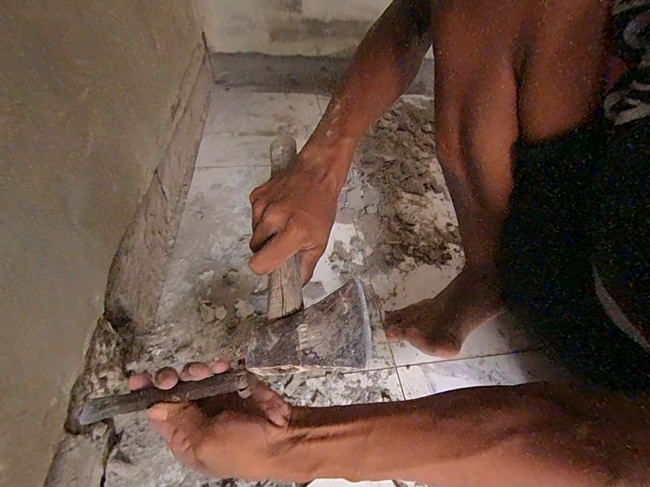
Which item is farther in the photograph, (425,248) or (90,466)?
(425,248)

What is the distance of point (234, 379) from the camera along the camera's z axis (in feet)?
0.828

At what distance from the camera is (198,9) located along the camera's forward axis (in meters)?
0.695

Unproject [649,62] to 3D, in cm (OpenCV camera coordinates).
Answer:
(29.2, -16.3, 26.9)

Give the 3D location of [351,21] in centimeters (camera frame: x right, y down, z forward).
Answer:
(7.7, -65.7, 88.6)

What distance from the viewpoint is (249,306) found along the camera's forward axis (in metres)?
0.451

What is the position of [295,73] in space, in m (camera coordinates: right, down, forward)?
(-0.093, -0.537, 0.945)

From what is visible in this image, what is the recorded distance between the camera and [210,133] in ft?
2.572

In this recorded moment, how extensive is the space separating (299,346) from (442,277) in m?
0.381

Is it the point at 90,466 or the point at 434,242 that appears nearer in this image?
the point at 90,466

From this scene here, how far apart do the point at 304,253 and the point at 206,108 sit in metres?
0.723

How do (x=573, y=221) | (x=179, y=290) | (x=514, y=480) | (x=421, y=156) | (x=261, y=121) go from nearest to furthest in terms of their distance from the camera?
(x=514, y=480) < (x=573, y=221) < (x=179, y=290) < (x=421, y=156) < (x=261, y=121)

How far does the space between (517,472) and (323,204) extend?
25.6 centimetres

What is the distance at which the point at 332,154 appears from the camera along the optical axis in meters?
0.304

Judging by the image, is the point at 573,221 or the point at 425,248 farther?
the point at 425,248

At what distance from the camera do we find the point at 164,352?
39.9 cm

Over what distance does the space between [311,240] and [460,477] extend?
21.7 centimetres

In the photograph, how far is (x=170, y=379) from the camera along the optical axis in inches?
9.99

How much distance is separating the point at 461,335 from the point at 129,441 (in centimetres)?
41.4

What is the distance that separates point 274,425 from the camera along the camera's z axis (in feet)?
0.832

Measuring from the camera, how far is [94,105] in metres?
0.495

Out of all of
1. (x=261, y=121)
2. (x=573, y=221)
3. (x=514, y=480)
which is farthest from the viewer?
(x=261, y=121)

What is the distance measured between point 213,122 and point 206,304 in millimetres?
558
